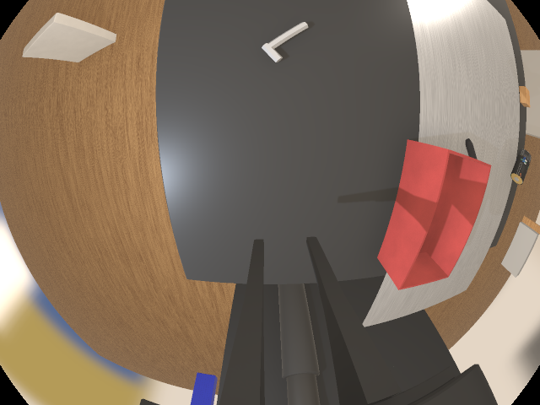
Checking: how far is the bin located at (421, 209) from my camera right now? (Unit: centimetres)
=> 13.6 centimeters
Using depth, how far is point (170, 305) from point (229, 47)? (Unit: centimetres)
=> 153.5 centimeters
How far is point (105, 58) from me, looking through this camera? (Unit: centimetres)
=> 55.0 centimeters
Kindly provide the distance between the bin located at (421, 209) and point (110, 299). (Unit: centimetres)
=> 212.4 centimeters
Give the depth of the hex key located at (282, 40) relative to the camera. (Unit: centimetres)
=> 11.8 centimeters
Is the camera closer to point (170, 305) than to the plug located at (470, 148)? Return a boolean.
=> false
